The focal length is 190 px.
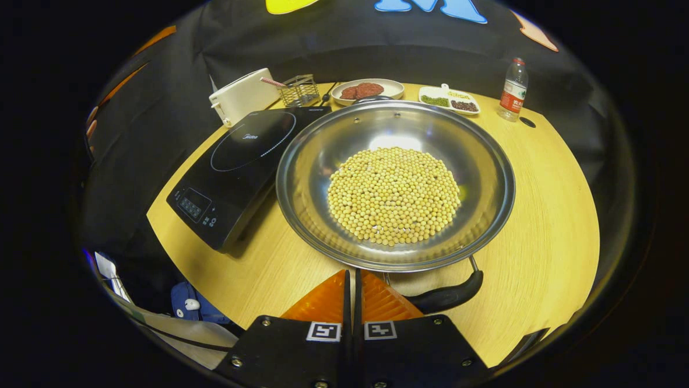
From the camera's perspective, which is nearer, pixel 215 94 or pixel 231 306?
pixel 231 306

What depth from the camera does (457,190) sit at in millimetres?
206

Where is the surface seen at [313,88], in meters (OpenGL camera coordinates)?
(-0.102, 0.379, -0.506)

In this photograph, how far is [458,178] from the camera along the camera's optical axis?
213 millimetres

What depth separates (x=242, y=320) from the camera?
0.538 feet

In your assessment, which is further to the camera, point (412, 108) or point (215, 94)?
point (215, 94)

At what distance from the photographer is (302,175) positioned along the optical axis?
219 mm

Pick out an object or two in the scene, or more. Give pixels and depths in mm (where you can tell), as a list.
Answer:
- black induction cooktop (237, 167): 272 mm
- wide steel pot (310, 156): 235 mm
- water bottle (513, 89)
- white toaster (243, 95): 431 mm
- divided dish (448, 99): 380 mm
- wire basket (299, 89)

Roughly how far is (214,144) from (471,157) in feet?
1.651

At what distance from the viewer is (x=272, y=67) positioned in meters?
0.591

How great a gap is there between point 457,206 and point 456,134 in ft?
0.380

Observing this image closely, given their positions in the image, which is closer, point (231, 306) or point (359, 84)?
point (231, 306)

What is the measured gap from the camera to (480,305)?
0.128m

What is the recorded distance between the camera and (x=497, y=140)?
0.277m

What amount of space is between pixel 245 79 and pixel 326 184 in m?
0.494

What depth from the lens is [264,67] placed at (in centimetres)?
58.7

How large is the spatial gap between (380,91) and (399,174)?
37.2cm

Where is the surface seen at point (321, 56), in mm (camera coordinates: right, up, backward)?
(-89, 565, -505)
